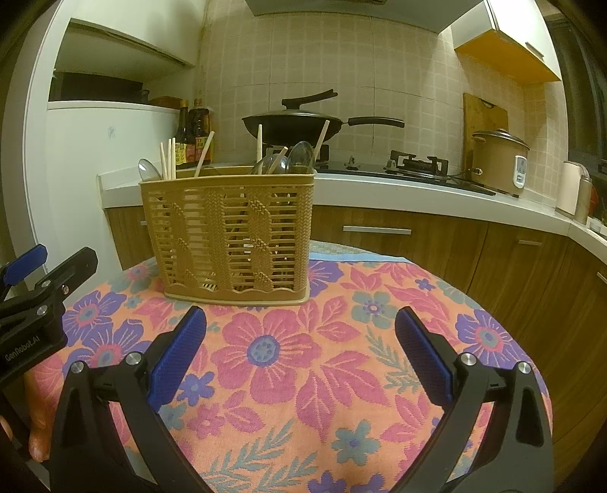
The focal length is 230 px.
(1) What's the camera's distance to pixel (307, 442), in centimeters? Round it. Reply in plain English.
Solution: 12 centimeters.
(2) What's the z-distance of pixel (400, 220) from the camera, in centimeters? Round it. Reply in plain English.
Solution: Around 44 centimeters.
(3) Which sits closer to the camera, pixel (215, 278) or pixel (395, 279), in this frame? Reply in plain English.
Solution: Pixel (215, 278), I think.
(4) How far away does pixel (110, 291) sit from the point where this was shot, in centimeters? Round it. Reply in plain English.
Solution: The depth is 25 centimeters.
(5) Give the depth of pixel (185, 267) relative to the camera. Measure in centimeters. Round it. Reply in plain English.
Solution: Somewhere near 24 centimeters.
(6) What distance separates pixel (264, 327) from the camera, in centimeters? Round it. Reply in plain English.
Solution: I'd say 23 centimeters.
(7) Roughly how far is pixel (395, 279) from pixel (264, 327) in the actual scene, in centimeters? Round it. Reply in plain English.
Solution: Best guess: 19 centimeters.
